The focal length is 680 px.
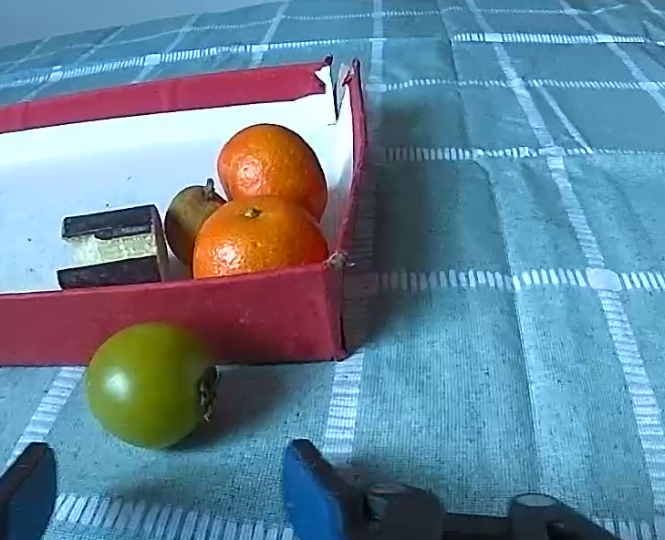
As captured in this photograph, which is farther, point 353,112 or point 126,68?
point 126,68

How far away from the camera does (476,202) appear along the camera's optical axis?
0.280 meters

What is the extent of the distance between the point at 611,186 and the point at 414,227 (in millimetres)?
98

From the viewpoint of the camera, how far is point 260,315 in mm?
195

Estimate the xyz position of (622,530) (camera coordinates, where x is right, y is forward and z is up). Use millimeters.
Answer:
(74, 147, -60)

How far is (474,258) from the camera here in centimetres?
24.6

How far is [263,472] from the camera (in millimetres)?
169

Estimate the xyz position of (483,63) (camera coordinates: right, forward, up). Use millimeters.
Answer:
(105, 437, 136)

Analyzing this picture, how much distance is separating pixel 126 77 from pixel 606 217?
374 mm

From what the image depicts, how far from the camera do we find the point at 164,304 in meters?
0.191

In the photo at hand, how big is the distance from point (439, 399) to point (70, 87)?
42.2 cm

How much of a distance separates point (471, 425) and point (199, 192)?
129mm

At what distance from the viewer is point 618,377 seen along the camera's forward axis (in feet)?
0.624

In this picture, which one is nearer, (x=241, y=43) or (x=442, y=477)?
(x=442, y=477)

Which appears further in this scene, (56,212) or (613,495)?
(56,212)

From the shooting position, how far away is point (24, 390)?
20.3 cm

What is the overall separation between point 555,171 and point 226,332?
17.9 centimetres

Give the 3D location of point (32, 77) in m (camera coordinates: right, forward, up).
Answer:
(-0.254, 0.536, 0.172)

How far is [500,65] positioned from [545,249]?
0.225 m

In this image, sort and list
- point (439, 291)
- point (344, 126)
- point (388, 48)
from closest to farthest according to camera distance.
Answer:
point (439, 291), point (344, 126), point (388, 48)

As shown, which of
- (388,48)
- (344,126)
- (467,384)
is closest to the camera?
(467,384)

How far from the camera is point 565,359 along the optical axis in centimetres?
19.9

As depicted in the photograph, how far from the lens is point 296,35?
53.4cm
